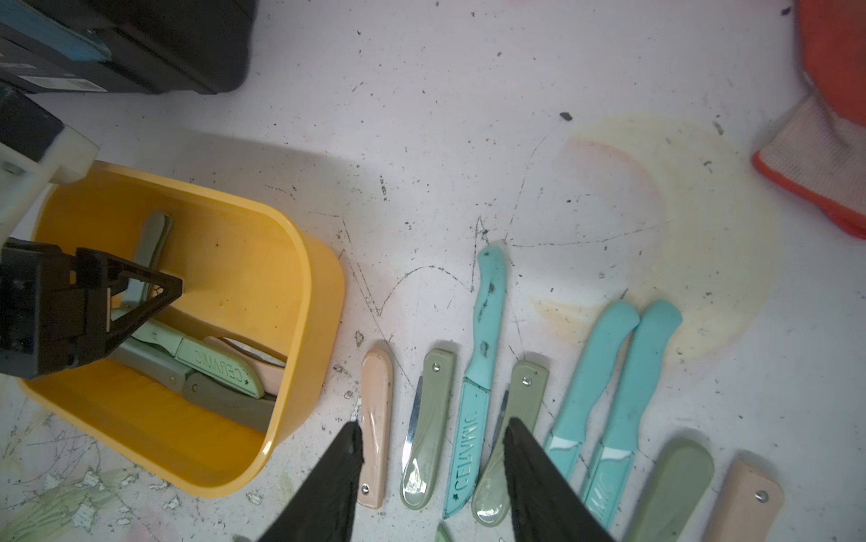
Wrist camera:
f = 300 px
The remaining forward travel before the fingers are even with the pale blue fruit knife at pixel (464, 469) is 6.1 cm.
Compared with the jaws, the shallow yellow plastic storage box at pixel (260, 273) is off to the left.
The image puts the shallow yellow plastic storage box at pixel (260, 273) at a depth of 25.2 cm.
The side of the gripper that the pale blue fruit knife at pixel (464, 469) is on is the right.
To line the gripper up with the pale blue fruit knife at pixel (464, 469) in its own frame, it must move 11.2 cm down.
